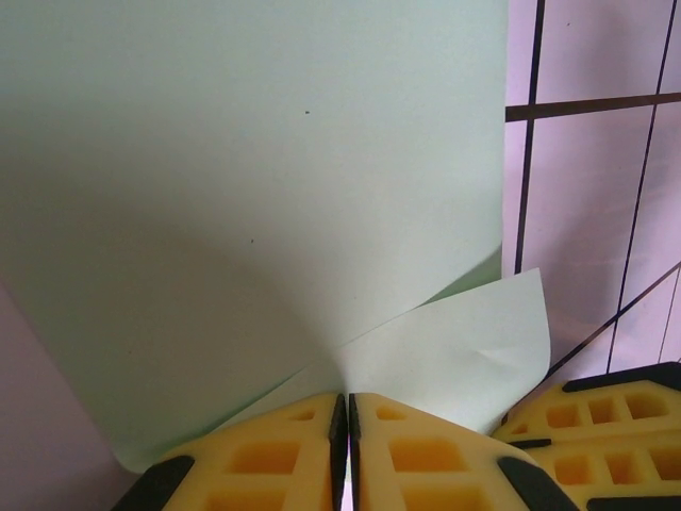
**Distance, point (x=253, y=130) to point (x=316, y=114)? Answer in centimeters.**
Roughly 1.3 cm

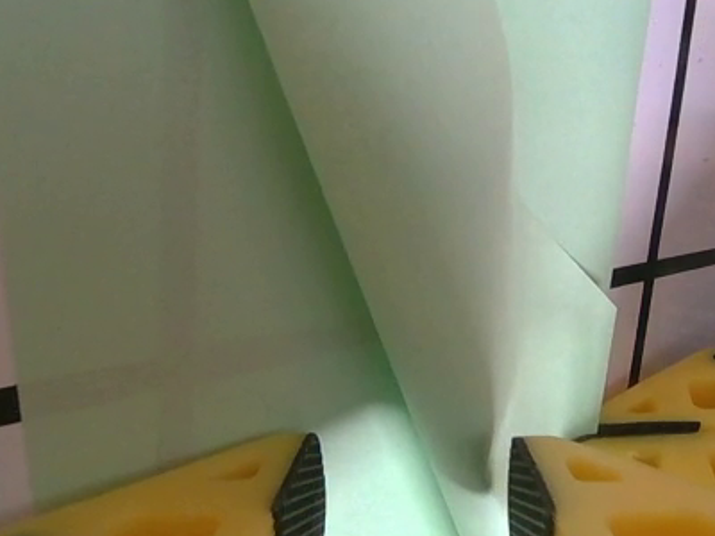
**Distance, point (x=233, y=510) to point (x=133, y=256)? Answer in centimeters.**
Roughly 2.8 cm

